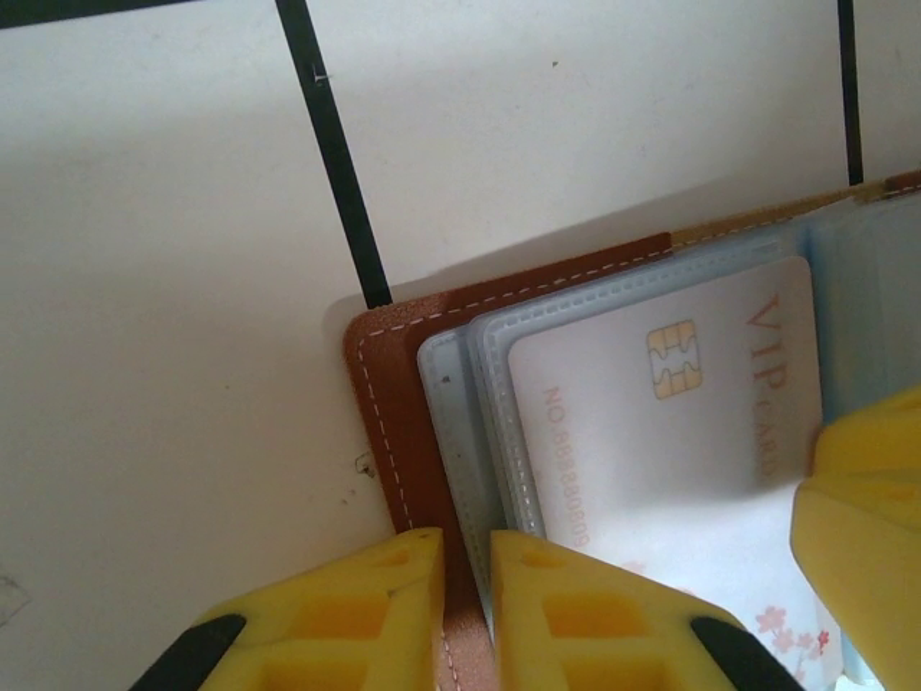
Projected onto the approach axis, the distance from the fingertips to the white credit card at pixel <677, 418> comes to 0.9 cm.
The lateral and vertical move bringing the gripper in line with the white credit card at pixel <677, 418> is 3.4 cm right and 2.1 cm up.
